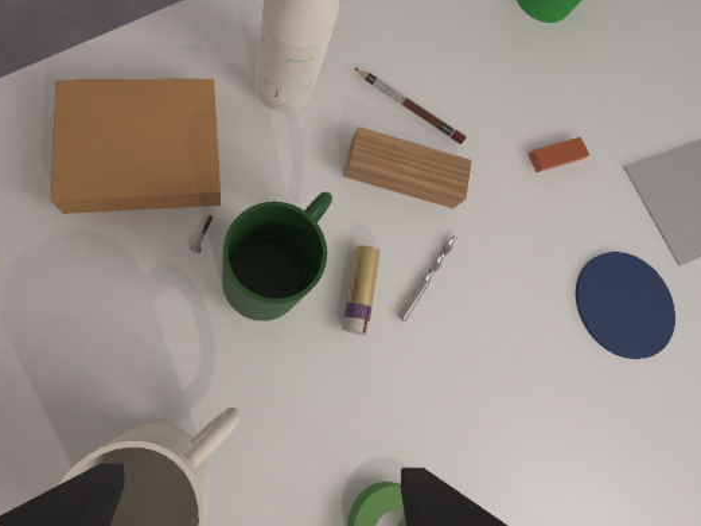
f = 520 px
| gripper tip distance to the bottle (millimetres) | 310 |
| the drill bit fingertip range (millimetres) | 345 |
| gripper line to the block @ (408, 168), vertical (wrist cam) (millimetres) | up: 18 |
| fingertip distance (the box @ (135, 145)) (millimetres) | 337 |
